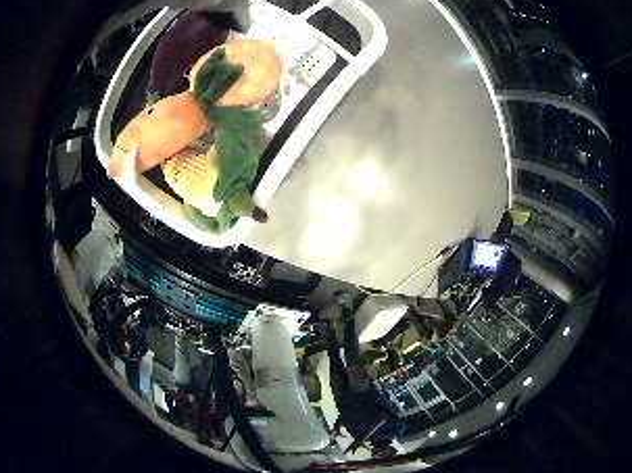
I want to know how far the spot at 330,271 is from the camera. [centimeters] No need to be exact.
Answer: 42
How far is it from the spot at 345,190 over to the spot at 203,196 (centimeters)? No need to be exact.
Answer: 25
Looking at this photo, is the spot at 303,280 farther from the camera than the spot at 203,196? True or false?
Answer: true
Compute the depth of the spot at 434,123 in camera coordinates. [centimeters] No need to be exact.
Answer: 26
